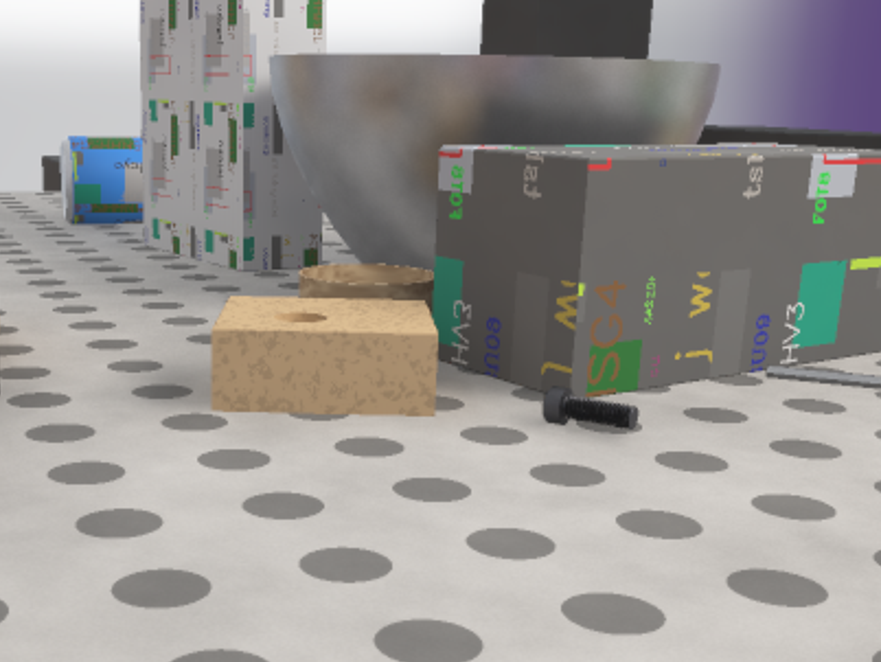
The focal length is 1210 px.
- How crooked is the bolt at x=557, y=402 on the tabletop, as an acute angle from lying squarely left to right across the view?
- 29°
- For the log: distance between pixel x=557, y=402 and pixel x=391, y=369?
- 5.6cm
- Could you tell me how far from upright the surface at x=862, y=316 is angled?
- 0°
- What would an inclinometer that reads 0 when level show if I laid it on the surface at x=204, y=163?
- 90°
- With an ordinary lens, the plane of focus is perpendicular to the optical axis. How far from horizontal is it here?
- 79°
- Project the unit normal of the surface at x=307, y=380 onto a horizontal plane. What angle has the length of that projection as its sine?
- 90°
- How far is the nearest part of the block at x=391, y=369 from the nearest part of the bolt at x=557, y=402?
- 3.5cm
